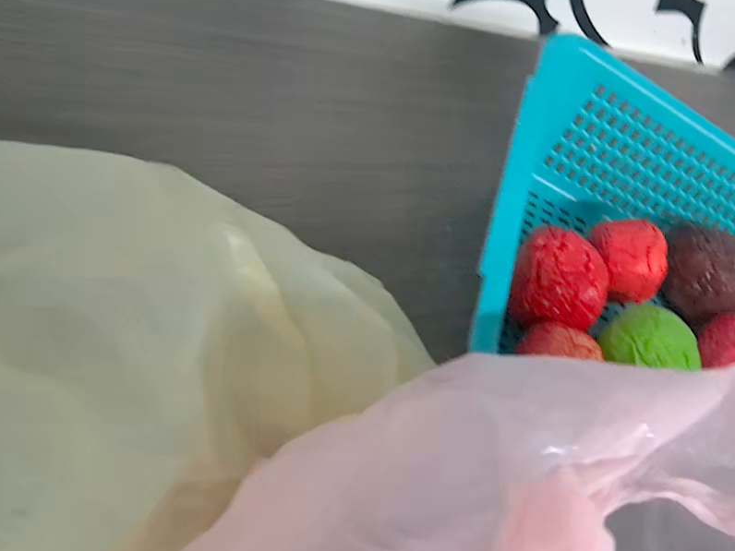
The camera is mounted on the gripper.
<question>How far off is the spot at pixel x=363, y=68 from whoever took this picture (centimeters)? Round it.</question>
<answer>48 cm</answer>
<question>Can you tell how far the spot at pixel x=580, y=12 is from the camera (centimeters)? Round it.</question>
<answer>57 cm</answer>
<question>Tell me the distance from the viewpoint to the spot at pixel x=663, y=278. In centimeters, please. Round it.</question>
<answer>41 cm</answer>
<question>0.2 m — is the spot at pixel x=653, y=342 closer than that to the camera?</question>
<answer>no</answer>
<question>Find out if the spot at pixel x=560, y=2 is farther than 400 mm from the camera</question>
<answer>yes</answer>
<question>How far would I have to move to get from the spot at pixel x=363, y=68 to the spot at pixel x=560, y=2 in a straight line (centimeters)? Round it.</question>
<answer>22 cm</answer>
